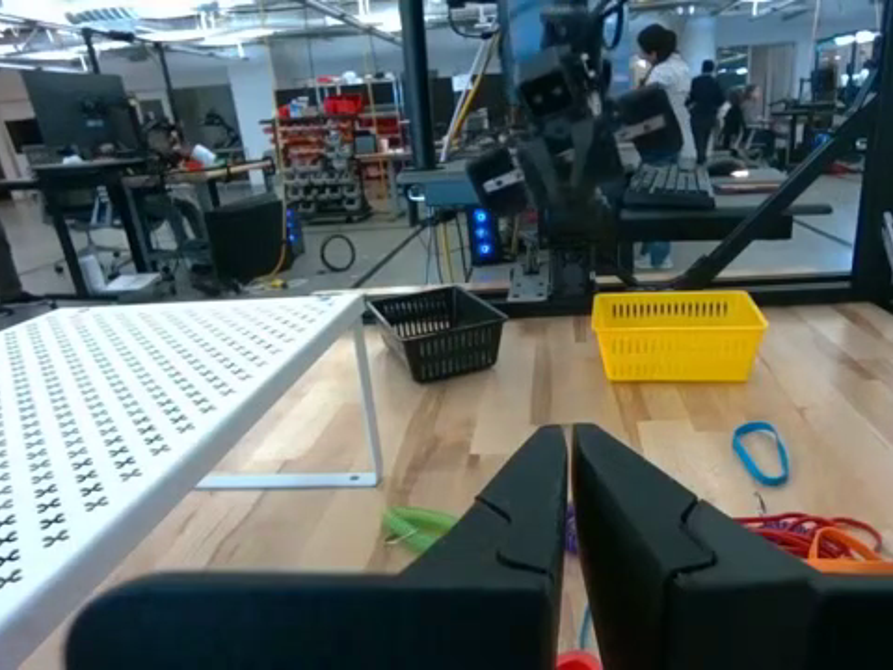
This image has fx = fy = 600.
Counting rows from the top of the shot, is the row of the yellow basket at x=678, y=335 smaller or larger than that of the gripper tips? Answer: smaller
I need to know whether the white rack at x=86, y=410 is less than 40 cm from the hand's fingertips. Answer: yep
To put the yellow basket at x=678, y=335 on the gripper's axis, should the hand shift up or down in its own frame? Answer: down
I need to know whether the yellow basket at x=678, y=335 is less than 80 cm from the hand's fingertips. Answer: yep
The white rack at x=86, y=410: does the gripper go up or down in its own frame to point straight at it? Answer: down
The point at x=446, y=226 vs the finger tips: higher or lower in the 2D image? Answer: higher
